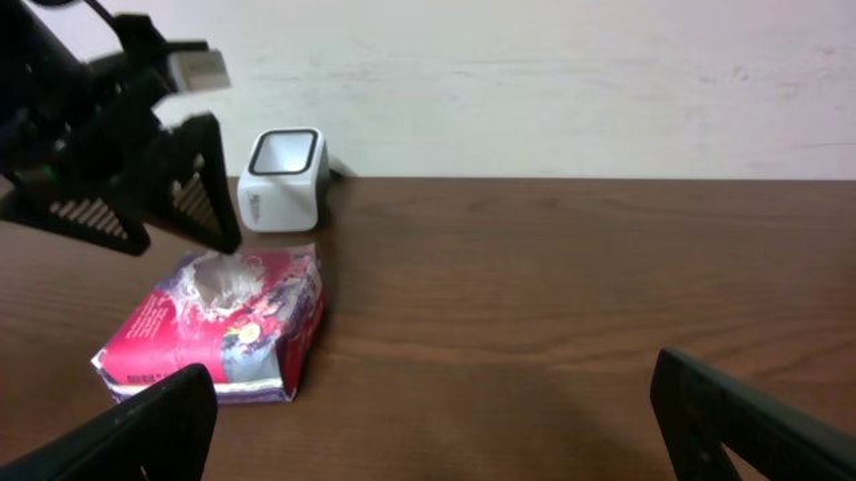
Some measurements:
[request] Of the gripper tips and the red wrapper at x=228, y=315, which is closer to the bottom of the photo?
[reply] The gripper tips are closer to the bottom edge than the red wrapper at x=228, y=315.
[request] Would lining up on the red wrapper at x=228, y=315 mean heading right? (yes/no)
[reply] no
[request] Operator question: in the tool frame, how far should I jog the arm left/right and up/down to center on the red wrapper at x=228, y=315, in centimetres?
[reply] You'd move 13.0 cm left and 9.4 cm down.
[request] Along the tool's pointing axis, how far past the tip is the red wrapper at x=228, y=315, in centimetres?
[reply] 16.6 cm or so.
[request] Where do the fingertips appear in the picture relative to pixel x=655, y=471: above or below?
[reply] In the picture, the fingertips are above pixel x=655, y=471.
